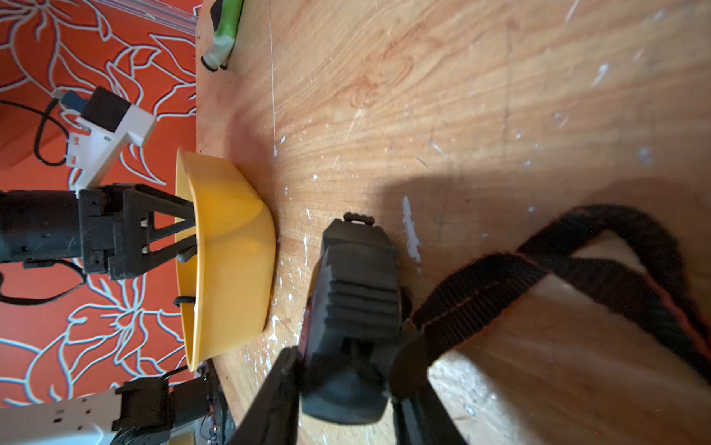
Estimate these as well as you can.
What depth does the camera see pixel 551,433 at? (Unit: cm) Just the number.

7.8

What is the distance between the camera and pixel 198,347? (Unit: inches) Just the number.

8.2

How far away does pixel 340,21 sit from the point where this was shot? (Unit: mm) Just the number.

157

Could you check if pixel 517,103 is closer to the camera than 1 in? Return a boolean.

false

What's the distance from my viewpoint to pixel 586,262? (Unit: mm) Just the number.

70

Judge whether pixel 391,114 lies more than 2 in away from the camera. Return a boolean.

true

